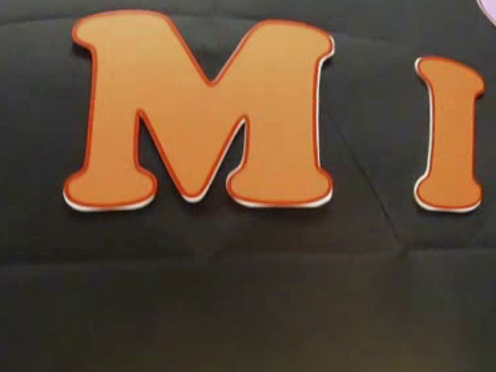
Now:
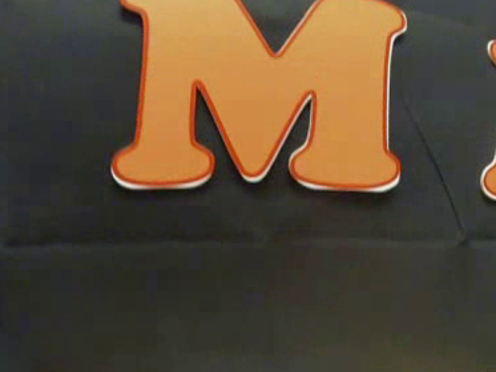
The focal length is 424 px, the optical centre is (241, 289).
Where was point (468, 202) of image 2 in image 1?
[403, 213]
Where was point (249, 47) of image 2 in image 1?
[187, 77]
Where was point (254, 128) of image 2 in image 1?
[193, 151]
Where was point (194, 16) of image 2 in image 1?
[138, 50]
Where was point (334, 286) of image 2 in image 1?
[276, 299]
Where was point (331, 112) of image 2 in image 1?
[264, 134]
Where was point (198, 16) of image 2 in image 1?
[141, 50]
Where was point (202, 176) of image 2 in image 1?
[146, 197]
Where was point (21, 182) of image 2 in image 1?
out of view
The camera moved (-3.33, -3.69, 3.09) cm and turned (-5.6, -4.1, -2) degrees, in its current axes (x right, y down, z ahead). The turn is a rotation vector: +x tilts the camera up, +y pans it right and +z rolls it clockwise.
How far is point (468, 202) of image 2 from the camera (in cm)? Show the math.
Match in image 1: (403, 213)
Lens distortion: too large to triangulate
Depth by eye ≈ 53.9 cm
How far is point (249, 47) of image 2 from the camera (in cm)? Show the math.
Match in image 1: (187, 77)
Lens distortion: too large to triangulate
Depth by eye ≈ 41.9 cm
